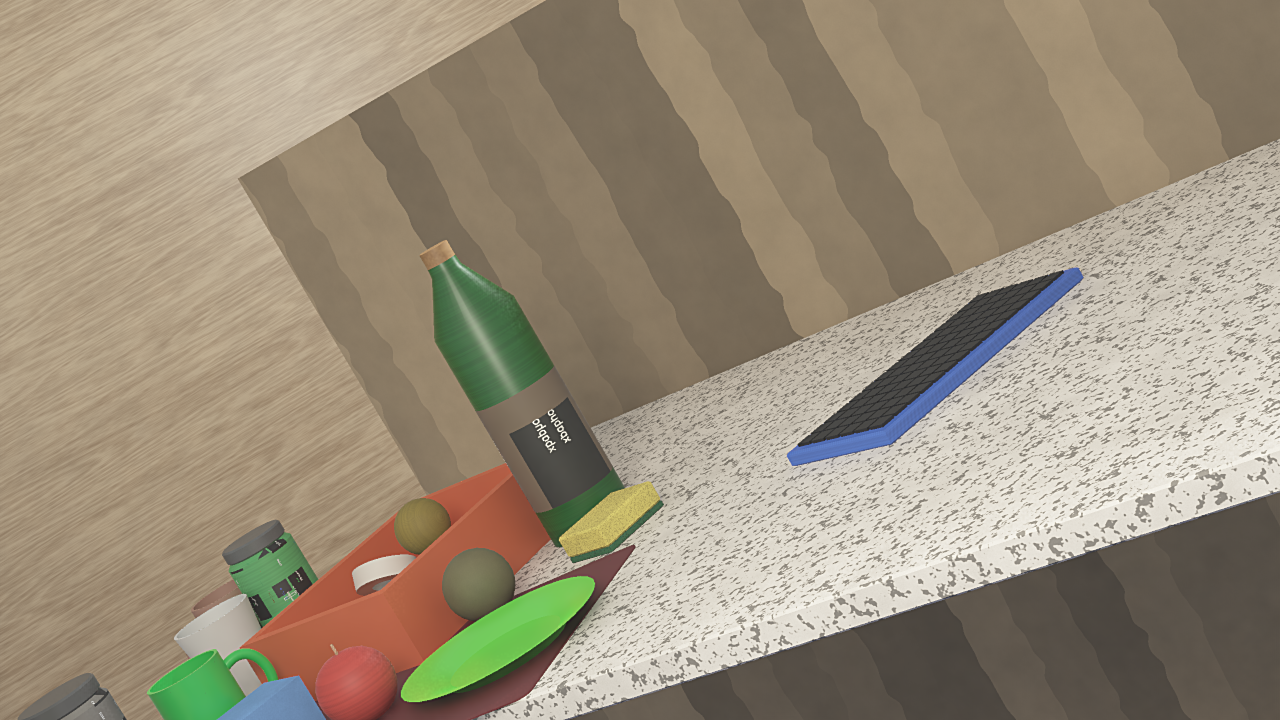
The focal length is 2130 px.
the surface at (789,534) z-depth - 169 cm.
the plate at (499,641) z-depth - 183 cm.
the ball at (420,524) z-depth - 209 cm.
